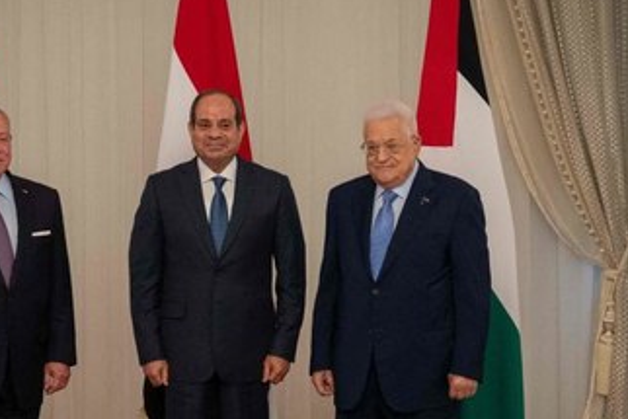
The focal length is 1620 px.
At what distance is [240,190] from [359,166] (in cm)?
210

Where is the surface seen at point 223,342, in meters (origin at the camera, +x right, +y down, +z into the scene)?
(-0.26, 0.38, 4.56)

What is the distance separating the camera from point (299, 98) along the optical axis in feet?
21.8

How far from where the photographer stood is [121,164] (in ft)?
21.7

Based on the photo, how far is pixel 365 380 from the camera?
4481 mm

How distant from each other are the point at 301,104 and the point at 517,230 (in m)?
1.03

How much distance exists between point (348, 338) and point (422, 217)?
1.30 feet

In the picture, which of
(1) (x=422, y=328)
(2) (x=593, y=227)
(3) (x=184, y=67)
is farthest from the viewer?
(2) (x=593, y=227)

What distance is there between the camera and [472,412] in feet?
16.6

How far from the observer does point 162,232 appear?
463 centimetres

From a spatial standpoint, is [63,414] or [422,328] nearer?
[422,328]

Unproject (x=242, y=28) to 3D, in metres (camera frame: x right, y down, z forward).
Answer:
(-0.29, -0.74, 6.64)

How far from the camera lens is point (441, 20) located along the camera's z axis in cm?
527

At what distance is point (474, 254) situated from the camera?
448cm

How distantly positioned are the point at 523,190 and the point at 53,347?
276cm

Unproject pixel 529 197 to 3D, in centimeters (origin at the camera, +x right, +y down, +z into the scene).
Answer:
(89, -5, 673)

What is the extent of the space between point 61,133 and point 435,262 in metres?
2.59

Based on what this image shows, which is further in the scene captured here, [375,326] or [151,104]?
[151,104]

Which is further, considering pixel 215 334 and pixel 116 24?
pixel 116 24

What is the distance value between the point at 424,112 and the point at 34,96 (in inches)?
81.2

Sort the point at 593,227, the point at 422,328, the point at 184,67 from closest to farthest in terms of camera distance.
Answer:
1. the point at 422,328
2. the point at 184,67
3. the point at 593,227

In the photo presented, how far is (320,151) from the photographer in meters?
6.66

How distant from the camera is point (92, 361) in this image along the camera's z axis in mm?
6625
